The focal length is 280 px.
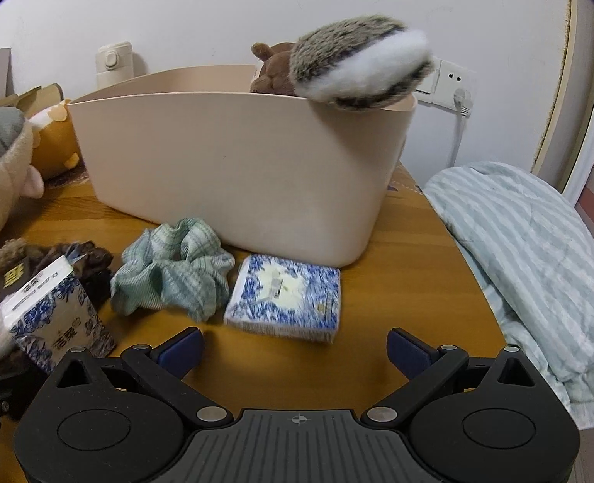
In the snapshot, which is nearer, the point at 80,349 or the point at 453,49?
the point at 80,349

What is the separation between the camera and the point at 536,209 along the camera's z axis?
0.274 m

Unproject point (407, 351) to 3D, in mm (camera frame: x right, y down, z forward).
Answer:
(46, 45, 108)

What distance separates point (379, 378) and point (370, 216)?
0.100 meters

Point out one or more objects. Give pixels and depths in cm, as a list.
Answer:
- striped blanket [532,262]: 24.2 cm
- green scrunchie [172,274]: 13.5 cm
- brown squirrel plush [277,73]: 14.6 cm
- blue tissue pack [284,297]: 16.6 cm
- beige container [238,162]: 15.8 cm
- wall socket [450,84]: 40.6 cm

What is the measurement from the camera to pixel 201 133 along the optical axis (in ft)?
0.494

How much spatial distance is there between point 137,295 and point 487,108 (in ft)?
2.014

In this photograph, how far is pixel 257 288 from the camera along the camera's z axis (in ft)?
0.557

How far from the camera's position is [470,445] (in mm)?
39

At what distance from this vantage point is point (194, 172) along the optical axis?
173 mm

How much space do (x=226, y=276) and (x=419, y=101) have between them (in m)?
0.452

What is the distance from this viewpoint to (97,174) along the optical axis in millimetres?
222

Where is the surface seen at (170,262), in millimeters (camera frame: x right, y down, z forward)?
(-65, 10, 138)

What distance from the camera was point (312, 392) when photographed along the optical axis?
0.454ft

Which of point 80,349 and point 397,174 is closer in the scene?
point 80,349

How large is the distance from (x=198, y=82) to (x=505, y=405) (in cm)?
42.2

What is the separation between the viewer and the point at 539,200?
28.4 cm

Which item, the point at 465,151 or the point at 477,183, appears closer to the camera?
the point at 477,183
